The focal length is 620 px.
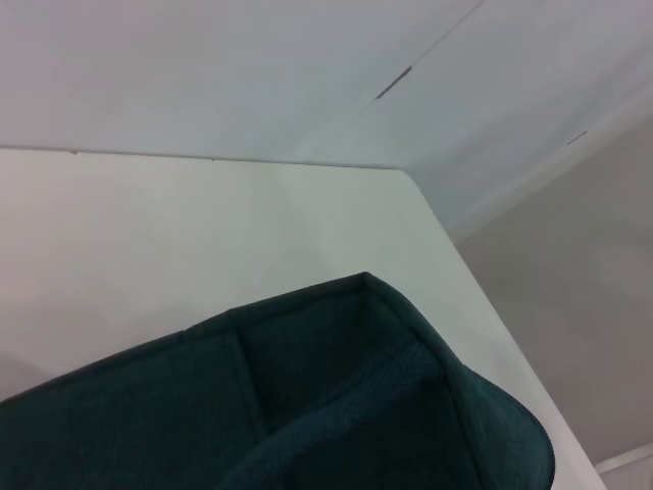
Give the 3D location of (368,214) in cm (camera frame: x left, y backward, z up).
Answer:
(-5.3, -67.9, 3.7)

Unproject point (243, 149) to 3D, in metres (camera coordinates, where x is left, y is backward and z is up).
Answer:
(0.066, -0.536, 0.085)

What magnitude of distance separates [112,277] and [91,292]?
0.067 feet

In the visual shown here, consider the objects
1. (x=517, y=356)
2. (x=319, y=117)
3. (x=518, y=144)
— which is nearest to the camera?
(x=319, y=117)

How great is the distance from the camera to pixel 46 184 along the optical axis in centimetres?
39.0

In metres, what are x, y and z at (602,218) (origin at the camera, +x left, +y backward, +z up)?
(-0.654, -1.455, 0.068)

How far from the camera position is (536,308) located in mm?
1558

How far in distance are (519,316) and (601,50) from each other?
3.114 feet

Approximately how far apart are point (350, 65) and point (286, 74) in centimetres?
6.1

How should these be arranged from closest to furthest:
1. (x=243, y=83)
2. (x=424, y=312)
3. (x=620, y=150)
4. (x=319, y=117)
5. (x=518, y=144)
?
1. (x=243, y=83)
2. (x=319, y=117)
3. (x=424, y=312)
4. (x=518, y=144)
5. (x=620, y=150)

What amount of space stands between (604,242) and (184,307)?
1289mm

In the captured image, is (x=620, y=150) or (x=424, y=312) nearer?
(x=424, y=312)

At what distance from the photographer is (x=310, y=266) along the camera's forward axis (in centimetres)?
54.8

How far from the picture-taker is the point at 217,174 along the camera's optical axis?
0.521 m

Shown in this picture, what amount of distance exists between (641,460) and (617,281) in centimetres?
43.0

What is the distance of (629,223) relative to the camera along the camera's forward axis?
4.693ft

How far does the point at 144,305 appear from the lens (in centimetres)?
39.5

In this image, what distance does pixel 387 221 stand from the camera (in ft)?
2.312

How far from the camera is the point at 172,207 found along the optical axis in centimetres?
46.1

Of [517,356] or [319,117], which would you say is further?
[517,356]

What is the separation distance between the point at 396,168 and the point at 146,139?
16.11 inches

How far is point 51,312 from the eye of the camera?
1.137 feet

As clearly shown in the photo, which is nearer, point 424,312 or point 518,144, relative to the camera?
point 424,312
